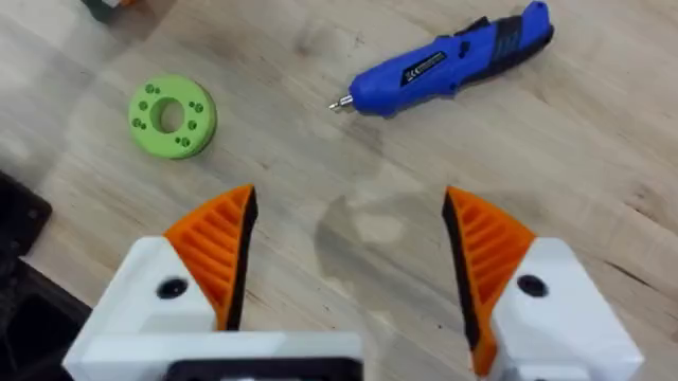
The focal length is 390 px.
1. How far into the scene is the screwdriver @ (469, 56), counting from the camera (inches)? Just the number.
14.5
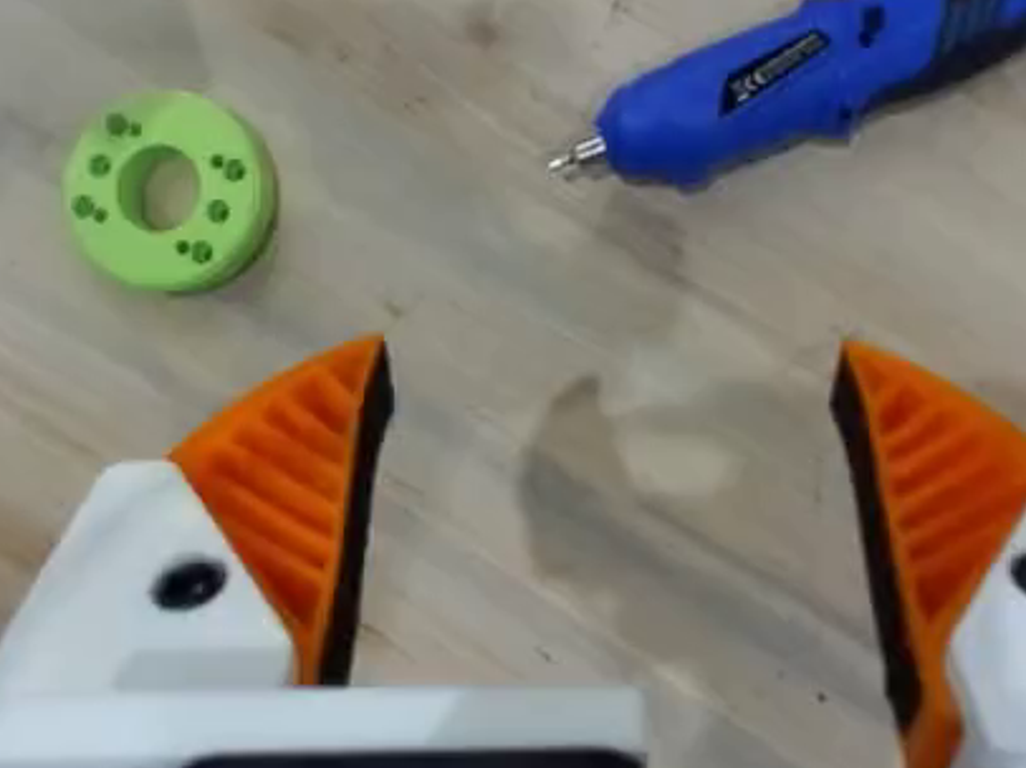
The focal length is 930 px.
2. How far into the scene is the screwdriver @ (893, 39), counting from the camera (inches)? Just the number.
14.4
